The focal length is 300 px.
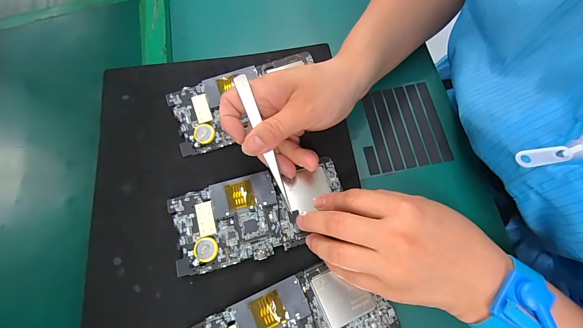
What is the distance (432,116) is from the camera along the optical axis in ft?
1.040

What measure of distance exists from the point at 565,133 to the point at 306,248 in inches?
7.53

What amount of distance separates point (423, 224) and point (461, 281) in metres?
0.045

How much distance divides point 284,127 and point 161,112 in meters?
0.151

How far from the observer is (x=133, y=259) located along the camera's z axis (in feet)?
0.867

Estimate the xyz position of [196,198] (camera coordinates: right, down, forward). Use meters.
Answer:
(-0.087, 0.031, 0.276)

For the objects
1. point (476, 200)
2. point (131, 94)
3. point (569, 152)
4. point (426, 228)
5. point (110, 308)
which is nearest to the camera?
point (569, 152)

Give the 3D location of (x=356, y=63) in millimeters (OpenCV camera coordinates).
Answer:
(54, -84, 251)

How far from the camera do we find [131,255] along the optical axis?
265 millimetres

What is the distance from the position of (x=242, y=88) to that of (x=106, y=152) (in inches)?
6.27

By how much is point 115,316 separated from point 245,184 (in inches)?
5.82

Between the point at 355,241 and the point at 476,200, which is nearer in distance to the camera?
the point at 355,241

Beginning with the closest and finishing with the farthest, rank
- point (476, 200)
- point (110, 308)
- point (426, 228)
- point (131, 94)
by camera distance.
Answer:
1. point (426, 228)
2. point (110, 308)
3. point (476, 200)
4. point (131, 94)

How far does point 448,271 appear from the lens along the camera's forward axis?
202 mm

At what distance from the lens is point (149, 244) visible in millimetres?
272

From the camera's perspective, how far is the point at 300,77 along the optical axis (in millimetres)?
238

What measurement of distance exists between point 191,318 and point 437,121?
0.297 meters

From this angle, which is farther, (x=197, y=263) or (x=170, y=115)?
(x=170, y=115)

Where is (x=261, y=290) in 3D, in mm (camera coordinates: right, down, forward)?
(-25, 105, 250)

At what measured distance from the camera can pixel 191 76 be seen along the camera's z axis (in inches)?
12.93

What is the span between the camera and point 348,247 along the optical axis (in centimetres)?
21.7

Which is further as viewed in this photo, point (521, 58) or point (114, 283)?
point (114, 283)

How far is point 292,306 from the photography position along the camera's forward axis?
24.3 cm
